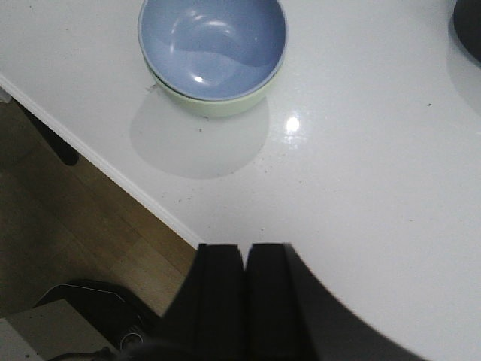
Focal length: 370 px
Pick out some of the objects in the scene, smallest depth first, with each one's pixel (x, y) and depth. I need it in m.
- light green bowl: [237, 106]; 0.336 m
- blue bowl: [204, 50]; 0.389 m
- black round object: [467, 13]; 0.419 m

